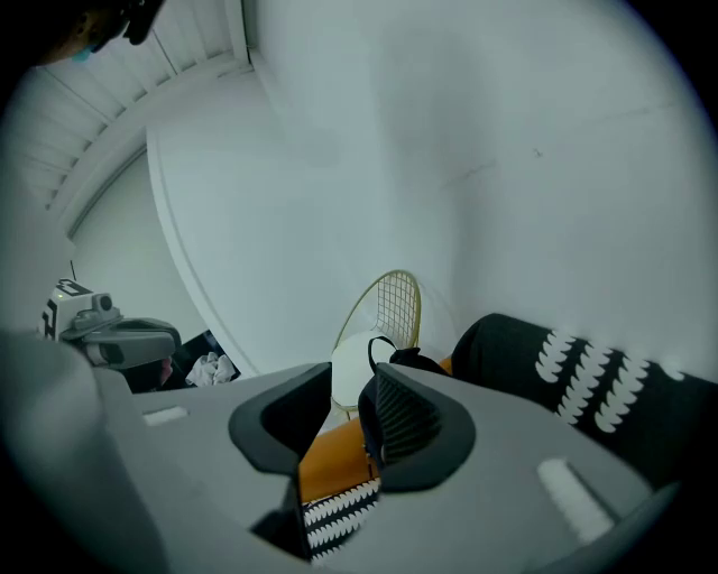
* **farther-by the point at [239, 296] vs the point at [374, 203]:** 19.2 inches.
* **farther-by the point at [341, 308] vs the point at [414, 203]:** 31.5 inches.
* **farther-by the point at [359, 289] vs the point at [434, 271]:** 26.5 inches.
* **Distance (the point at [239, 296], the point at [434, 271]):** 47.2 inches.
* **the point at [338, 302] / the point at [414, 203] distance:** 35.6 inches.
* **camera-to-point at [338, 302] distance:** 46.5 inches.
